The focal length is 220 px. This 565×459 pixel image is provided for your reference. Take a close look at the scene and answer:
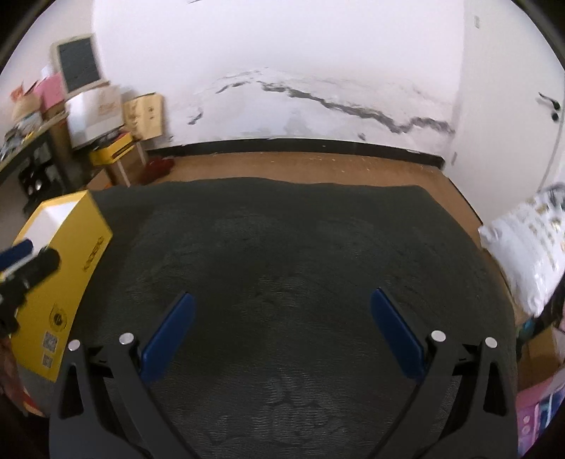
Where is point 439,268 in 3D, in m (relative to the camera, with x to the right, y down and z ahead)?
(0.239, 0.057, 0.267)

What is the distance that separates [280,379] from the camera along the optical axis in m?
0.18

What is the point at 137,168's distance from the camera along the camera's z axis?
1268 millimetres

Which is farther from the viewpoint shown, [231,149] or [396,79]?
[231,149]

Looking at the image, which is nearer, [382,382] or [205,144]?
[382,382]

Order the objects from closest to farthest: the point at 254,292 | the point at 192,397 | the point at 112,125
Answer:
the point at 192,397 → the point at 254,292 → the point at 112,125

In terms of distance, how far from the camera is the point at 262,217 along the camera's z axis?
1.143 ft

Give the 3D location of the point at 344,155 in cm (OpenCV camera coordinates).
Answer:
(44.4, -56.0, 148.6)

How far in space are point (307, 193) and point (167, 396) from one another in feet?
1.25

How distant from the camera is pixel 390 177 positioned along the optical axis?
129.0 cm

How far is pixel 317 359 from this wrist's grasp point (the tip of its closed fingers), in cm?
12.1

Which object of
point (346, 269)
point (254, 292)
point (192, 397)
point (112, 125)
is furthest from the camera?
point (112, 125)

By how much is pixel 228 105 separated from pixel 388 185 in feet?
3.94

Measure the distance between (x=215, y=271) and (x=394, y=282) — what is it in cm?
23.9

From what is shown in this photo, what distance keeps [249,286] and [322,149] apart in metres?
1.44

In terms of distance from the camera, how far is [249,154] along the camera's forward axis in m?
1.52

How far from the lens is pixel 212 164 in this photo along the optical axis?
144.3 centimetres

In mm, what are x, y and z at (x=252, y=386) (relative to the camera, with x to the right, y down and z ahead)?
(-31, 153, 175)

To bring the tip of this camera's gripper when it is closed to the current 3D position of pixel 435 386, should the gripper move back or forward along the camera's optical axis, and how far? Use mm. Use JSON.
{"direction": "back", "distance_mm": 89}

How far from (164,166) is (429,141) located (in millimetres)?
2029

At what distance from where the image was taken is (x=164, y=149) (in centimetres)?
151.8

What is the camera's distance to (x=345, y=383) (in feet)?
0.57

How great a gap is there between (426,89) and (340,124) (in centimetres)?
73.9

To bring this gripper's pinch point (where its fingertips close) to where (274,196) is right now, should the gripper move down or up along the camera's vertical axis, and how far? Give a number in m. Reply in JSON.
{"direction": "up", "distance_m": 0.102}

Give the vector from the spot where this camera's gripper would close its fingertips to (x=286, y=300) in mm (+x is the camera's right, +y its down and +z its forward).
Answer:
(2, 44, 117)

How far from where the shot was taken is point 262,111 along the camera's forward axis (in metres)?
1.33

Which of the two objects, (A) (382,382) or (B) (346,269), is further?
(B) (346,269)
